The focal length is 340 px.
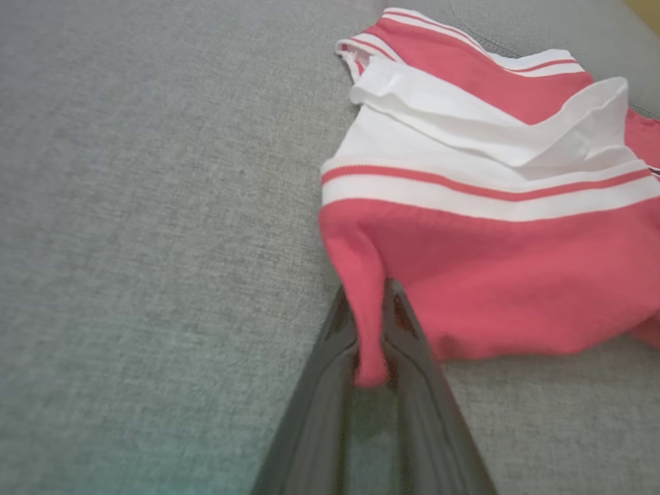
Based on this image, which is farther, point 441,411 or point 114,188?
point 114,188

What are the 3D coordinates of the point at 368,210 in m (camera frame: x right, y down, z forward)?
(0.011, -0.011, 0.096)

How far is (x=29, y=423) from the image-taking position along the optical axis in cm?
7.3

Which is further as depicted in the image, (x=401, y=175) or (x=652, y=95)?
(x=652, y=95)

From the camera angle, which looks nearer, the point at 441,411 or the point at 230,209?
the point at 441,411

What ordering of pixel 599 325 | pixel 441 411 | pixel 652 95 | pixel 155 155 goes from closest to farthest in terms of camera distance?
1. pixel 441 411
2. pixel 599 325
3. pixel 155 155
4. pixel 652 95

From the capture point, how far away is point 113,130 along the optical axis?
4.71 inches

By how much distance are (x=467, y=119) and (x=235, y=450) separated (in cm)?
14.0

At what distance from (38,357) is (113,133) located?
0.07 meters

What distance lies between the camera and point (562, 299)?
9.6 cm

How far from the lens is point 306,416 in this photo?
0.199 ft

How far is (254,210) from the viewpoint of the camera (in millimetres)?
111

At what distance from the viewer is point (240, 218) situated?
10.8 cm

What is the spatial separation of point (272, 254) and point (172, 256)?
2.7 cm

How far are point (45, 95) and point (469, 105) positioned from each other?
16.0 cm

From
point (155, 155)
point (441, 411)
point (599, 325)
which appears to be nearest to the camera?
point (441, 411)

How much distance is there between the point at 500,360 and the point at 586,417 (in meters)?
0.03

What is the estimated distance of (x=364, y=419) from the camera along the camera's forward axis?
0.273 ft

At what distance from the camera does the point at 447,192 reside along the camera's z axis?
0.11 m

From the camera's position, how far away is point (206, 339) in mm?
88

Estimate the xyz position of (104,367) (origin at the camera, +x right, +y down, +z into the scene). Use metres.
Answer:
(-0.052, 0.028, 0.081)

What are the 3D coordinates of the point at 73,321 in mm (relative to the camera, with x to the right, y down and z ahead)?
(-61, 18, 85)

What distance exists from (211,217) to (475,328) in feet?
0.28
